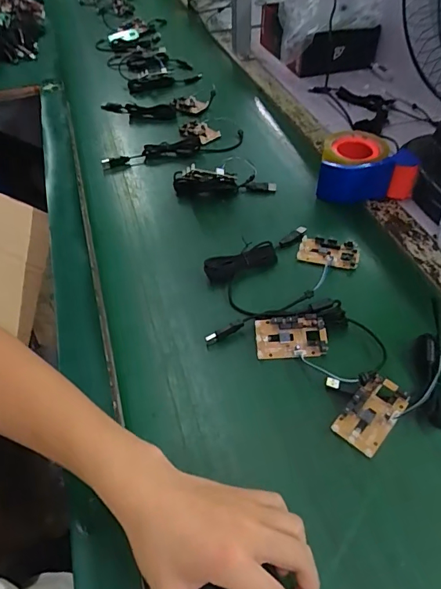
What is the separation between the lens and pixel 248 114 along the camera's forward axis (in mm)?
886

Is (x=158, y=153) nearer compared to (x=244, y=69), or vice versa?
(x=158, y=153)

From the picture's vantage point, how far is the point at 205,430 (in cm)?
42.8

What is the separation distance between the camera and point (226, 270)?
1.847 ft

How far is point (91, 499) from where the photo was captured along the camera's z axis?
0.385m

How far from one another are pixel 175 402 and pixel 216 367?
0.206 ft

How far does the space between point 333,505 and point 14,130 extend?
3.832ft

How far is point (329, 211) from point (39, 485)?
25.95 inches

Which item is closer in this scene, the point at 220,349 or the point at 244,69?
the point at 220,349

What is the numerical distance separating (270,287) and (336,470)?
0.243 meters

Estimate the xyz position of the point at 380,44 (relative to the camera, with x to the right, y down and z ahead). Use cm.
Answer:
(38.4, -59.8, 103.7)

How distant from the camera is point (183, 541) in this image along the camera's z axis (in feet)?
0.973

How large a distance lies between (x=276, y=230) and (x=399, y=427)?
0.323 metres

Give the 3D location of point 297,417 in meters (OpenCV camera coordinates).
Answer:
(0.078, 0.124, 0.435)

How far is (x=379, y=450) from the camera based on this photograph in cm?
41.1

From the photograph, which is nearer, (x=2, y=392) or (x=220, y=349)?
(x=2, y=392)

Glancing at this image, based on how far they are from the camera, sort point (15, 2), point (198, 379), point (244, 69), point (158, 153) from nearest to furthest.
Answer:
point (198, 379) < point (158, 153) < point (244, 69) < point (15, 2)

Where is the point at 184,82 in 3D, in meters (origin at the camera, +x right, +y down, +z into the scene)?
(-0.086, -0.503, 1.029)

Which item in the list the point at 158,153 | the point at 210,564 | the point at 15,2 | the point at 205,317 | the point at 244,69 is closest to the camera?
the point at 210,564

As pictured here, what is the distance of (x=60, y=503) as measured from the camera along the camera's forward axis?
76.5cm

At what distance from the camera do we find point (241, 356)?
1.607 ft

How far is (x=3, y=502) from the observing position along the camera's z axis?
71.8 cm

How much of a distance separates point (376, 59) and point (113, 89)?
0.641 m
